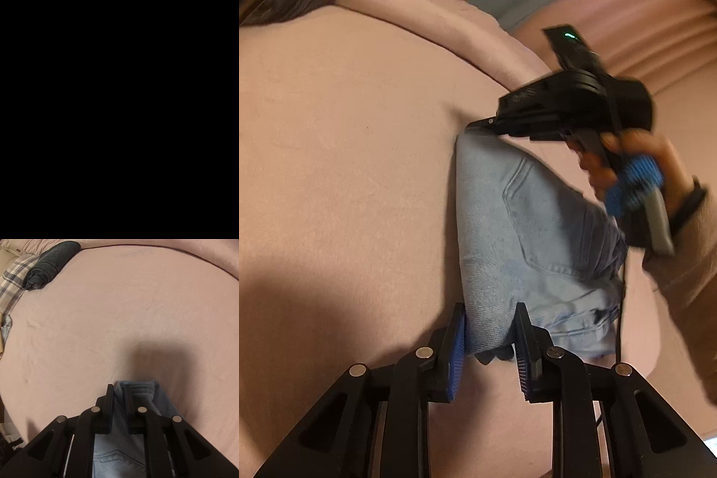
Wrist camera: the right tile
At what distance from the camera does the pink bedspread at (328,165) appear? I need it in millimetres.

It's 110 millimetres away.

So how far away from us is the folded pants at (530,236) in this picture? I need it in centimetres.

Around 17.6 centimetres.

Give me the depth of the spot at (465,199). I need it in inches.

It's roughly 6.0 inches from the lens.

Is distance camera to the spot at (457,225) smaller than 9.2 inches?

yep

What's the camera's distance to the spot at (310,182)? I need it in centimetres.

Maybe 9.9 centimetres.

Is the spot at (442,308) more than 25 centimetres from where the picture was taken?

nope

